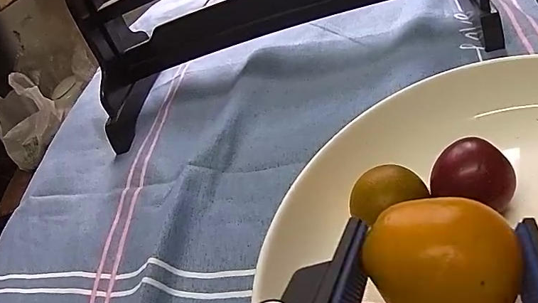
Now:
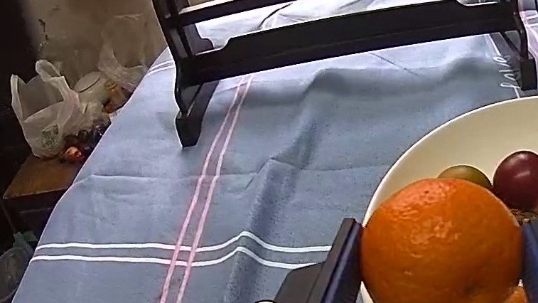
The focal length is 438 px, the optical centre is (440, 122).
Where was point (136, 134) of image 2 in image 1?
[73, 145]
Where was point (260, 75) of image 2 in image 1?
[195, 64]
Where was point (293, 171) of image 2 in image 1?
[213, 176]
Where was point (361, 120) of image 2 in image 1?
[293, 106]
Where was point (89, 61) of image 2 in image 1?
[65, 66]
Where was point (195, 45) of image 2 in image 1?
[122, 42]
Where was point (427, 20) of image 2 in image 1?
out of view
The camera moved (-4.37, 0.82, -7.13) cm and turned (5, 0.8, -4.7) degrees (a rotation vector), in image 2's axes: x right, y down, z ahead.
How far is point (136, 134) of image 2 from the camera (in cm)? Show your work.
Same point in image 1: (73, 145)
Lens distortion: too large to triangulate
Depth by eye: about 37.9 cm
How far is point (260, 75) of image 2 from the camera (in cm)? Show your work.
Same point in image 1: (195, 64)
Lens distortion: too large to triangulate
Depth by eye: about 45.2 cm
